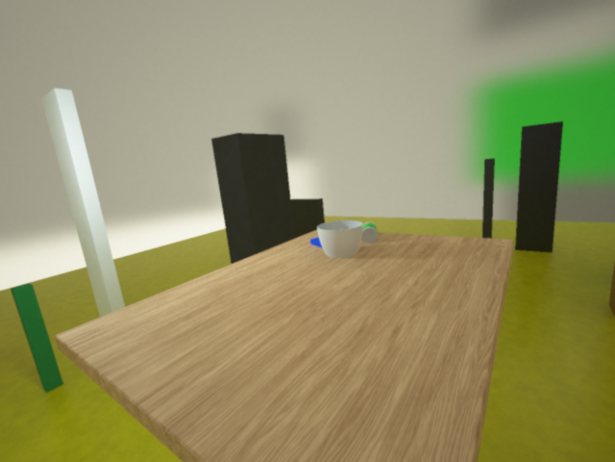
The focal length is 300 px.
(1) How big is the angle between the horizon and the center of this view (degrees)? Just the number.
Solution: 12
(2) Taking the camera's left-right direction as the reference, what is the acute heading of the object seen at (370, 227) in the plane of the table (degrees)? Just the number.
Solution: 79
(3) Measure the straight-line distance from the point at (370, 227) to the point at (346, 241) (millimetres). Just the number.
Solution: 169
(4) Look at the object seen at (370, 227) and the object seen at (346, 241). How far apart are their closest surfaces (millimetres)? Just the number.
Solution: 49
